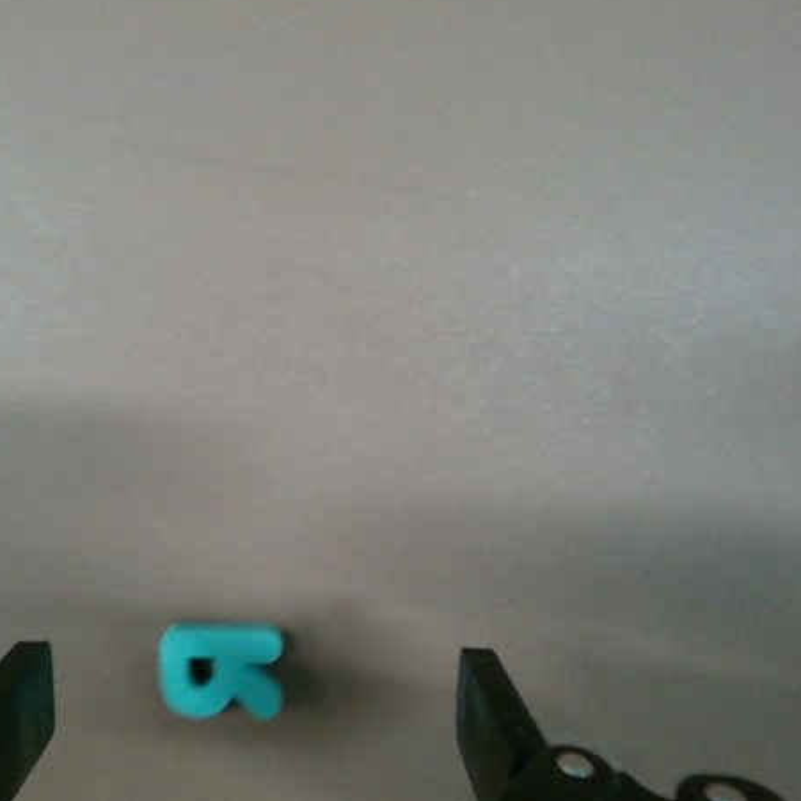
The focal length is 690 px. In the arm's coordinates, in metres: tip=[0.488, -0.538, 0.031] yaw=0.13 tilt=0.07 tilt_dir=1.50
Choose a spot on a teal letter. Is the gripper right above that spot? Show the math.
Teal letter: at (221, 674)
Going straight down, the gripper lands at: (262, 641)
Error right in the image ≈ -0.012 m
Error up in the image ≈ -0.009 m
Image right, in the arm's axes = (cos(yaw), sin(yaw)) = (cos(0.13), sin(0.13)) = (0.992, 0.130)
Image up, in the arm's axes = (-sin(yaw), cos(yaw)) = (-0.130, 0.992)
Move = error right × image right + error up × image up = -0.012 × (0.992, 0.130) + (-0.009) × (-0.130, 0.992) = (-0.011, -0.010) m
Target = tip + move = (0.488, -0.538) + (-0.011, -0.010) = (0.477, -0.548) m
Length of the move = √((-0.011)² + (-0.010)²) = 0.015 m
Lined up (within 0.02 m)? 0.015 < 0.02, so yes
